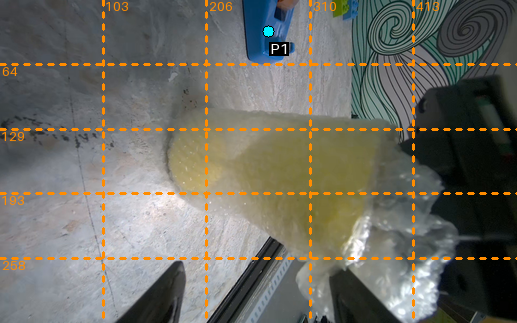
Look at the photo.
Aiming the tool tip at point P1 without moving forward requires two centimetres right and thirteen centimetres up.
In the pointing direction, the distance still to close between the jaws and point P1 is twenty-one centimetres.
